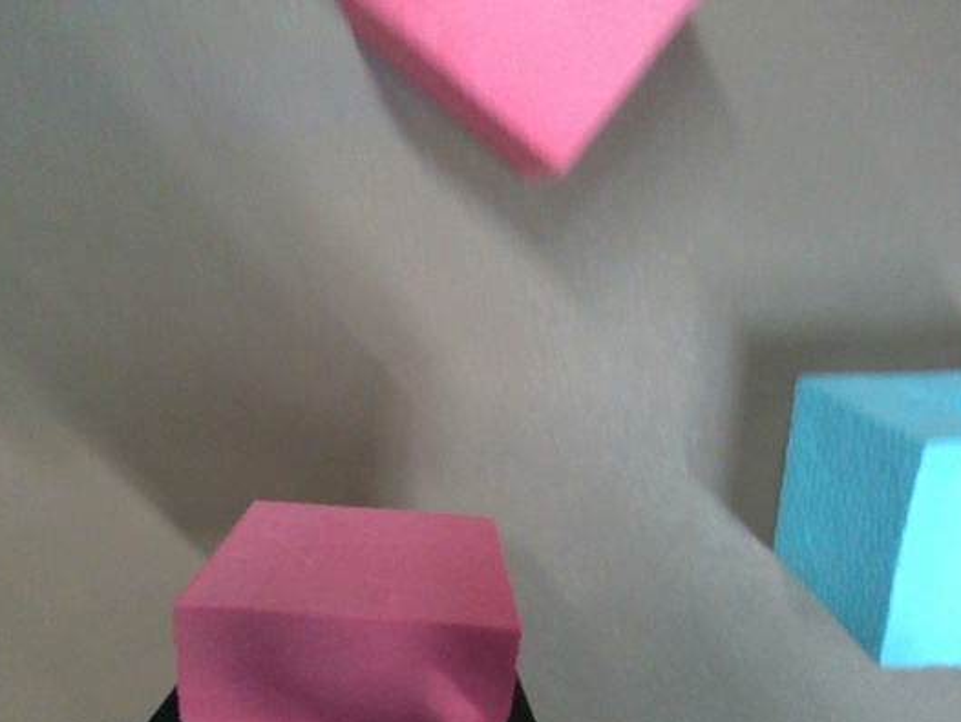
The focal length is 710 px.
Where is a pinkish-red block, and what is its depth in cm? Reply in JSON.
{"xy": [346, 638], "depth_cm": 11.8}
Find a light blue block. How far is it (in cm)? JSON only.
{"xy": [877, 503], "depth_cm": 17.4}
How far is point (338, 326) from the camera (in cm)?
20.9
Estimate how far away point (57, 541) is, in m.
0.23
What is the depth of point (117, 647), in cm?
24.9
